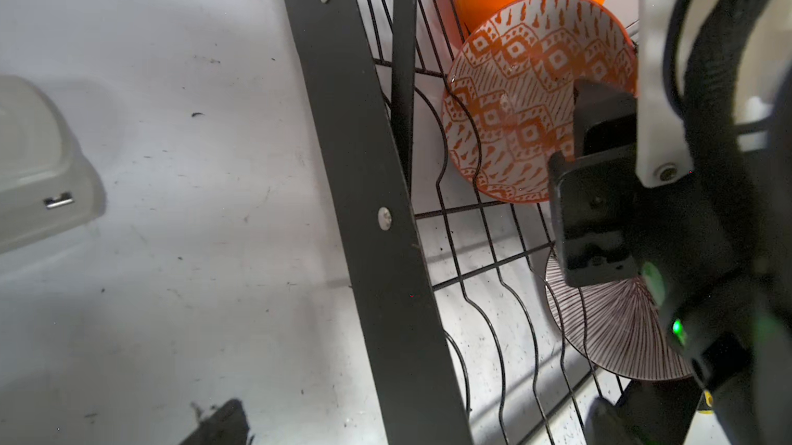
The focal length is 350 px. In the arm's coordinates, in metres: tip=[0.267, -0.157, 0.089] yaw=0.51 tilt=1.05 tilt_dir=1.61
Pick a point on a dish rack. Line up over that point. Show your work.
Dish rack: at (487, 386)
Where the gripper would land: (296, 403)
Gap right in the image ~ 0.119 m
Gap up in the image ~ 0.004 m
Image right, in the arm's axes = (cos(yaw), sin(yaw)) = (cos(0.51), sin(0.51)) = (0.873, 0.488)
Image up, in the arm's axes = (-sin(yaw), cos(yaw)) = (-0.488, 0.873)
Move = gap right * image right + gap up * image up = 0.119 * (0.873, 0.488) + 0.004 * (-0.488, 0.873) = (0.102, 0.062) m
Goal = tip + move = (0.267, -0.157) + (0.102, 0.062) = (0.369, -0.095) m
Length of the move = sqrt(0.102**2 + 0.062**2) = 0.119 m
Already lined up (within 0.02 m)? 0.119 >= 0.02, so no
